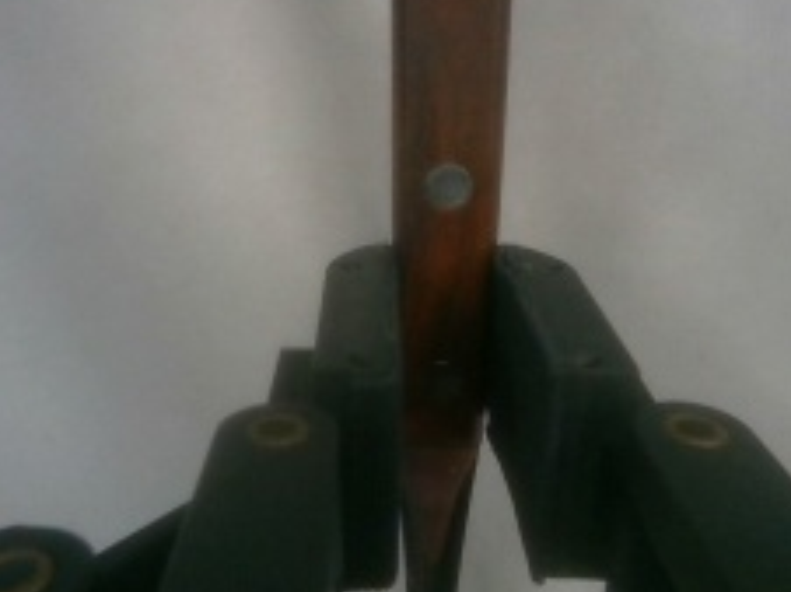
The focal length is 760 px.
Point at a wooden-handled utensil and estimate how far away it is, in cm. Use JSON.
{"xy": [453, 152], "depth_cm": 8.2}
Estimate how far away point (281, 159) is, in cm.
14.9
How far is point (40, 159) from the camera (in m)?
0.151
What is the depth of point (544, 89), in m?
0.149
